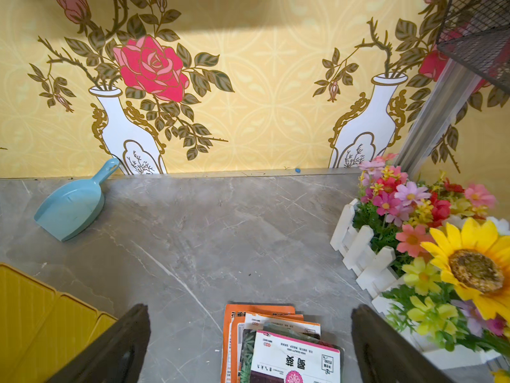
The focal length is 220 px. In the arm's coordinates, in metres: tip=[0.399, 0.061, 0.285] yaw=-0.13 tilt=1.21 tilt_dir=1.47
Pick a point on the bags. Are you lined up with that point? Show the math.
Bags: pixel (282, 345)
Spot straight below the gripper: (256, 374)
Error right in the image ~ 0.036 m
Error up in the image ~ 0.030 m
Image right, in the arm's axes = (cos(yaw), sin(yaw)) = (cos(-0.13), sin(-0.13)) = (0.992, -0.130)
Image up, in the arm's axes = (-sin(yaw), cos(yaw)) = (0.130, 0.992)
Move = error right * image right + error up * image up = 0.036 * (0.992, -0.130) + 0.030 * (0.130, 0.992) = (0.040, 0.025) m
Goal = tip + move = (0.399, 0.061) + (0.040, 0.025) = (0.439, 0.086) m
Length of the move = sqrt(0.040**2 + 0.025**2) = 0.047 m
Lined up (within 0.02 m)? 0.047 >= 0.02, so no
